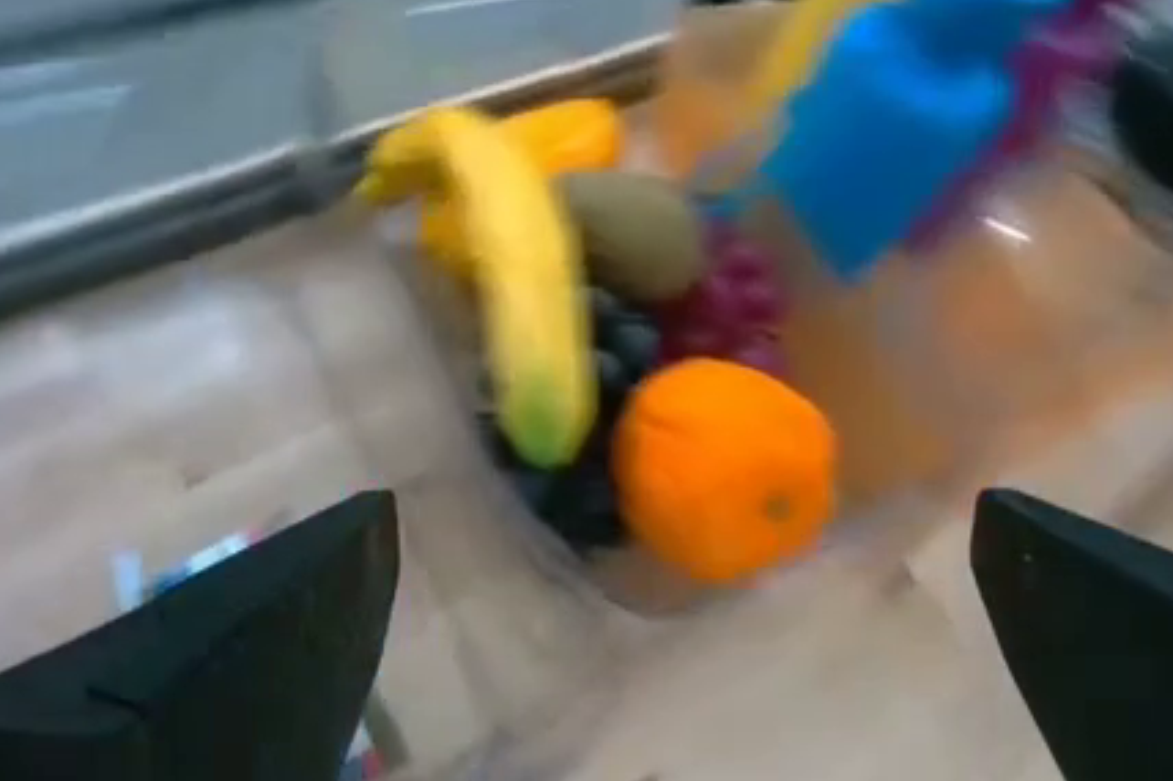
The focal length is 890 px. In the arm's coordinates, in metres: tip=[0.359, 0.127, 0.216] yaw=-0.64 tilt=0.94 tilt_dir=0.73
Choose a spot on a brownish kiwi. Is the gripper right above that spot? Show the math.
Brownish kiwi: pixel (631, 231)
Spot straight below the gripper: (466, 774)
Offset right in the picture: about 0.037 m
Offset up in the picture: about 0.177 m
Picture right, in the arm's axes = (cos(yaw), sin(yaw)) = (cos(-0.64), sin(-0.64)) = (0.802, -0.597)
Picture up, in the arm's axes = (-sin(yaw), cos(yaw)) = (0.597, 0.802)
Move = offset right * picture right + offset up * picture up = 0.037 * (0.802, -0.597) + 0.177 * (0.597, 0.802) = (0.135, 0.120) m
New position = tip + move = (0.359, 0.127) + (0.135, 0.120) = (0.494, 0.247) m
Distance to move = sqrt(0.135^2 + 0.120^2) = 0.181 m
Lined up (within 0.02 m)? 0.181 >= 0.02, so no
